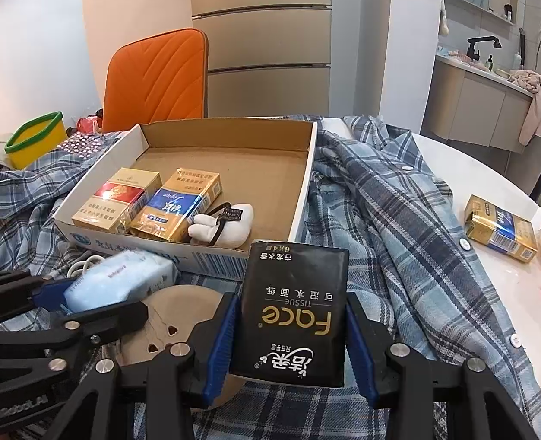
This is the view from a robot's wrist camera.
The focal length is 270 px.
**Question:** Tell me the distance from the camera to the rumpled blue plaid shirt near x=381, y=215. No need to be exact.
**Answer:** 20 cm

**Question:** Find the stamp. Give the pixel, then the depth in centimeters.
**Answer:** stamp not visible

